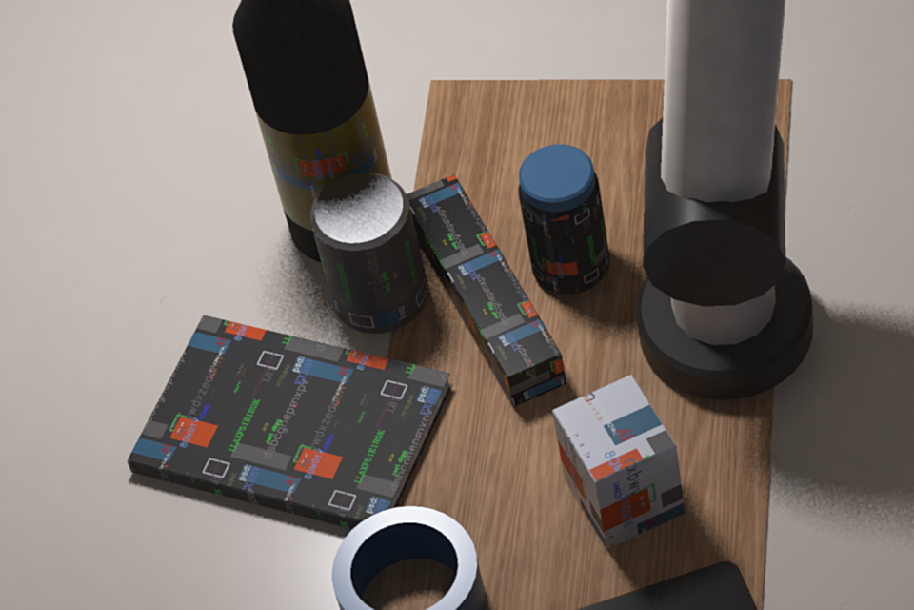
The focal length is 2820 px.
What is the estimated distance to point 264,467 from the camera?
2.067 meters

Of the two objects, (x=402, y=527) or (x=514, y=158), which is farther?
(x=514, y=158)

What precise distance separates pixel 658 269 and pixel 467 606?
268mm

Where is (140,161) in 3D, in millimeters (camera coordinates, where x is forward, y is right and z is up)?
(2288, -257, 116)

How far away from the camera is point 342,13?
6.638ft

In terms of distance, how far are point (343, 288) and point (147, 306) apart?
0.181 meters

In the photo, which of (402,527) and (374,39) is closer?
(402,527)

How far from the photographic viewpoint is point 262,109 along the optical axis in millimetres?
2072

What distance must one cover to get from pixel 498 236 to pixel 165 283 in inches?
10.38

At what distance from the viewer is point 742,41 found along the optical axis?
1.796 metres

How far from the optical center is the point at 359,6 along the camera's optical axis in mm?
2362

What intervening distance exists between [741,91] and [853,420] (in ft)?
1.058

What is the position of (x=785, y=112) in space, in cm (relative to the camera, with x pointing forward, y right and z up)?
(222.6, 26.0, 15.1)

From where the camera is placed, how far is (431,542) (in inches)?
78.59

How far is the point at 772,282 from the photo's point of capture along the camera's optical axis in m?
1.966

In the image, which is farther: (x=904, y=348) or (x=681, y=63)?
(x=904, y=348)

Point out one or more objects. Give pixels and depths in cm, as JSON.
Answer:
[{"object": "book", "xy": [290, 423], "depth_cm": 208.8}, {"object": "can", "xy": [369, 253], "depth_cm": 206.5}]

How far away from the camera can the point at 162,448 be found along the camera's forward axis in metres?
2.090
